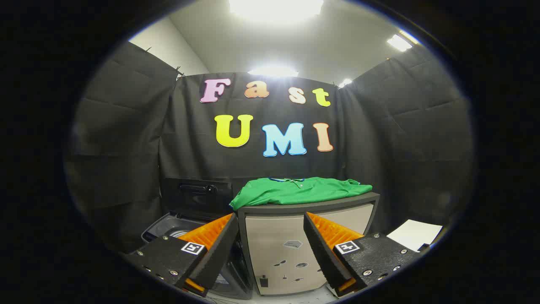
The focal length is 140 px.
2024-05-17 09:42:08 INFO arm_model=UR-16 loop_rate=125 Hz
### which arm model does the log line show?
The log line shows the arm model as UR-16.

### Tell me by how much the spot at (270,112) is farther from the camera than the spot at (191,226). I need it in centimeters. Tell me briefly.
Approximately 65.7cm.

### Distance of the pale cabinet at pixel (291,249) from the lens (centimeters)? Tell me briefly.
I'd say 30.0cm.

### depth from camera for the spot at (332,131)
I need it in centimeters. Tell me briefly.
Somewhere near 114.9cm.

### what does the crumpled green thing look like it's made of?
It looks like soft fabric, like a piece of clothing.

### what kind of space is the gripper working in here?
It's an indoor booth enclosed by dark curtain-like walls, with bright lights on the ceiling above.

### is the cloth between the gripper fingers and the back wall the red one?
No, that cloth is green.

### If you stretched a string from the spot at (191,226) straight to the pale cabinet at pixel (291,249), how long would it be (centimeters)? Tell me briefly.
My estimate is 48.1cm.

